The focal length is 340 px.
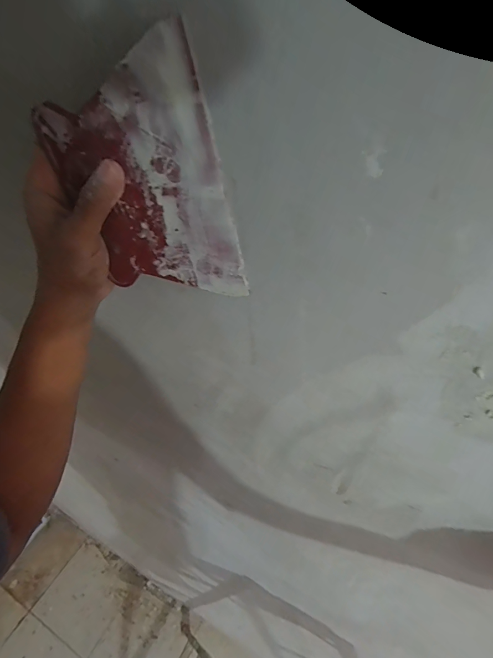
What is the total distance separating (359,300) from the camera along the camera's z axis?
234mm

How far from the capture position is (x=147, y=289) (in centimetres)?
35.5

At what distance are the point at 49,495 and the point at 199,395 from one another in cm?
18.3

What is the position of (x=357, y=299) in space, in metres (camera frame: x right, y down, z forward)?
(0.076, -0.020, 0.234)

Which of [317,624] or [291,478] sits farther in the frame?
[317,624]

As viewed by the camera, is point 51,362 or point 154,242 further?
point 51,362

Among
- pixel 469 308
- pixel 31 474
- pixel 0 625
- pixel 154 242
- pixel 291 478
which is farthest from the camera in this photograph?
pixel 0 625

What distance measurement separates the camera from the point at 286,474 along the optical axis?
0.437 metres

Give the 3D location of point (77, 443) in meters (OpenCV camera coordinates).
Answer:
(-0.339, 0.229, 0.689)

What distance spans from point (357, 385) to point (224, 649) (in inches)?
84.82

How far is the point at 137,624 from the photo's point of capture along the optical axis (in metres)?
1.738

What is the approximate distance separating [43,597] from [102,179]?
92.42 inches

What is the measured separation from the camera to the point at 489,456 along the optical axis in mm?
263

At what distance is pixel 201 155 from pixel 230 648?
2.312m

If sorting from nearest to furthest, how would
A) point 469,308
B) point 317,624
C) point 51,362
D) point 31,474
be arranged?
point 469,308 < point 51,362 < point 31,474 < point 317,624

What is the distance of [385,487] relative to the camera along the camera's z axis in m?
0.351

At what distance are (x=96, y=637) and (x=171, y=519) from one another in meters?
1.501

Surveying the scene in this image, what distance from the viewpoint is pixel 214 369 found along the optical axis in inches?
14.29

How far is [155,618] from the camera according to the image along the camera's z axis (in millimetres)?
1748

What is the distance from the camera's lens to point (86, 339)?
0.312 meters

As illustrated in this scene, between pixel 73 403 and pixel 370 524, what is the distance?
0.364 meters

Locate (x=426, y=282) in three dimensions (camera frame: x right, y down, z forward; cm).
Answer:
(10.9, -2.8, 20.9)

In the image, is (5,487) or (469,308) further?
(5,487)
